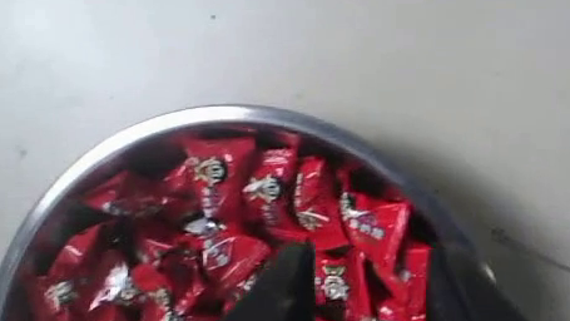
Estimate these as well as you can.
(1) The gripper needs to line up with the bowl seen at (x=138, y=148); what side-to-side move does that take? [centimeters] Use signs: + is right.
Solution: -9.7
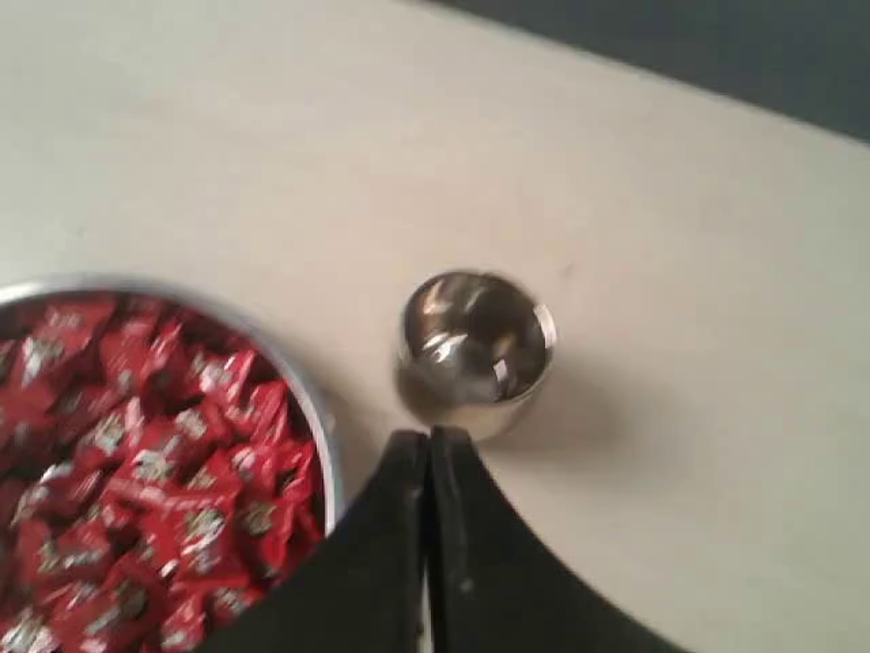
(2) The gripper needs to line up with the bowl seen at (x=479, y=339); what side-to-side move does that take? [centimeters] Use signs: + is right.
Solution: 2.7
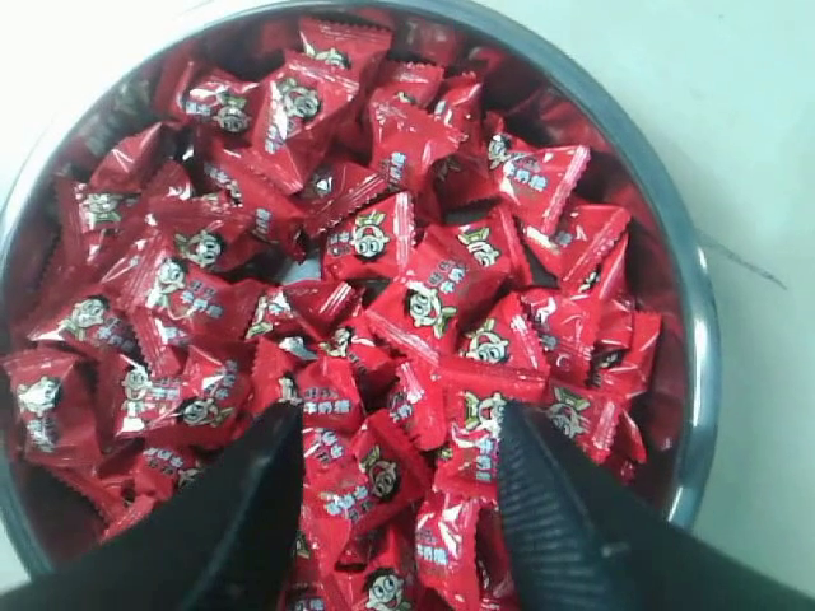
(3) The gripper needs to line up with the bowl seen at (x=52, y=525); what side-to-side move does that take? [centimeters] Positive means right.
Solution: -11.7
